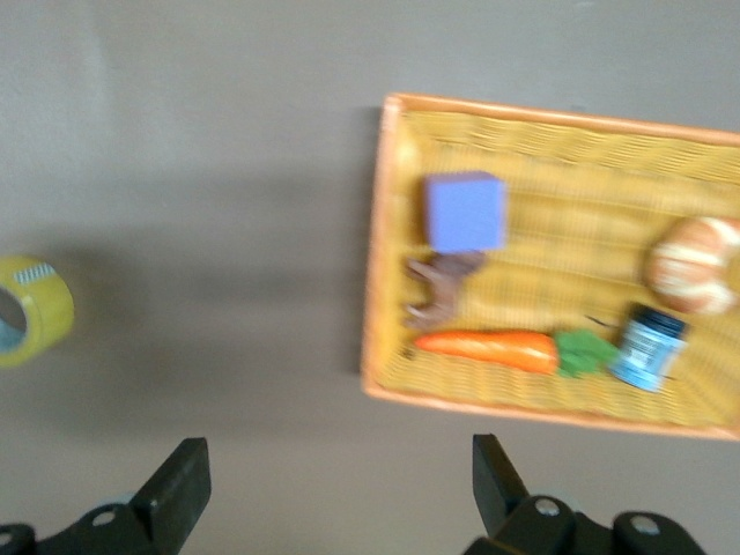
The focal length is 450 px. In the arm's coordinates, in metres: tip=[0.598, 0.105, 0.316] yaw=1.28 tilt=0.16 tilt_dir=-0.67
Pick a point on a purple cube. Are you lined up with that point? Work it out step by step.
Purple cube: pixel (466, 202)
Going straight down, the gripper lands at: (374, 272)
Gap right in the image ≈ 0.080 m
Gap up in the image ≈ 0.061 m
Image right, in the arm's axes = (cos(yaw), sin(yaw)) = (cos(1.28), sin(1.28)) = (0.287, 0.958)
Image up, in the arm's axes = (-sin(yaw), cos(yaw)) = (-0.958, 0.287)
Move = gap right * image right + gap up * image up = 0.080 * (0.287, 0.958) + 0.061 * (-0.958, 0.287) = (-0.035, 0.094) m
New position = tip + move = (0.598, 0.105) + (-0.035, 0.094) = (0.563, 0.199) m
Distance to move = sqrt((-0.035)^2 + 0.094^2) = 0.100 m
Lined up (within 0.02 m)? 0.100 >= 0.02, so no
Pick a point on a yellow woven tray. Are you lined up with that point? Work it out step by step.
Yellow woven tray: pixel (599, 185)
Going straight down, the gripper lands at: (374, 272)
Gap right in the image ≈ 0.219 m
Gap up in the image ≈ 0.071 m
Image right, in the arm's axes = (cos(yaw), sin(yaw)) = (cos(1.28), sin(1.28)) = (0.287, 0.958)
Image up, in the arm's axes = (-sin(yaw), cos(yaw)) = (-0.958, 0.287)
Move = gap right * image right + gap up * image up = 0.219 * (0.287, 0.958) + 0.071 * (-0.958, 0.287) = (-0.005, 0.230) m
New position = tip + move = (0.598, 0.105) + (-0.005, 0.230) = (0.593, 0.335) m
Distance to move = sqrt((-0.005)^2 + 0.230^2) = 0.230 m
Lined up (within 0.02 m)? 0.230 >= 0.02, so no
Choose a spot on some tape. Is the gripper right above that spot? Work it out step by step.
Tape: pixel (29, 280)
Going straight down, the gripper lands at: (374, 272)
Gap right in the image ≈ -0.354 m
Gap up in the image ≈ -0.015 m
Image right, in the arm's axes = (cos(yaw), sin(yaw)) = (cos(1.28), sin(1.28)) = (0.287, 0.958)
Image up, in the arm's axes = (-sin(yaw), cos(yaw)) = (-0.958, 0.287)
Move = gap right * image right + gap up * image up = -0.354 * (0.287, 0.958) + (-0.015) * (-0.958, 0.287) = (-0.087, -0.343) m
New position = tip + move = (0.598, 0.105) + (-0.087, -0.343) = (0.511, -0.238) m
Distance to move = sqrt((-0.087)^2 + (-0.343)^2) = 0.354 m
Lined up (within 0.02 m)? 0.354 >= 0.02, so no
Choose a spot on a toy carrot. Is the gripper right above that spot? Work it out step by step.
Toy carrot: pixel (579, 352)
Going straight down, the gripper lands at: (374, 272)
Gap right in the image ≈ 0.208 m
Gap up in the image ≈ -0.094 m
Image right, in the arm's axes = (cos(yaw), sin(yaw)) = (cos(1.28), sin(1.28)) = (0.287, 0.958)
Image up, in the arm's axes = (-sin(yaw), cos(yaw)) = (-0.958, 0.287)
Move = gap right * image right + gap up * image up = 0.208 * (0.287, 0.958) + (-0.094) * (-0.958, 0.287) = (0.150, 0.172) m
New position = tip + move = (0.598, 0.105) + (0.150, 0.172) = (0.748, 0.277) m
Distance to move = sqrt(0.150^2 + 0.172^2) = 0.228 m
Lined up (within 0.02 m)? 0.228 >= 0.02, so no
